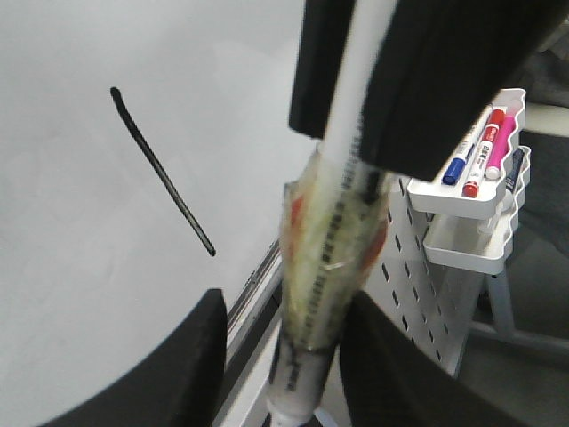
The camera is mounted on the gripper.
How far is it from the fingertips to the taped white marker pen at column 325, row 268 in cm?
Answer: 2.6
